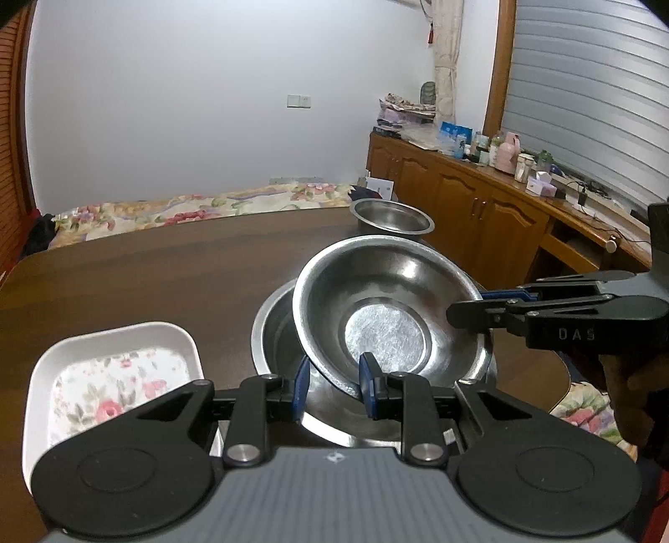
Using depth, how far is the bench located at column 146, row 272 from the spot at pixel column 514, row 219? Tell me briefly. Answer: Roughly 56.7 inches.
How much is the distance from the spot at pixel column 132, row 307 to the steel bowl located at column 389, row 313? Answer in a sentence. Answer: They're about 10.5 inches apart.
Does the bench located at column 146, row 272 lie farther from the camera than the steel bowl located at column 389, row 313? Answer: Yes.
Camera distance of the spot at pixel column 376, row 181? Answer in a sentence. Answer: The spot at pixel column 376, row 181 sits about 85.1 inches away.
Find out if the spot at pixel column 392, row 346 is farther than 5 inches from the camera Answer: Yes.
I'd like the distance from the camera to the spot at pixel column 347, row 255. Answer in a sentence. Answer: The spot at pixel column 347, row 255 sits about 8.6 inches away.
Not the pixel distance, the real one: how far is the spot at pixel column 533, row 388 from the spot at pixel column 392, row 346? Tell me briefly. Answer: Best guess: 7.1 inches.
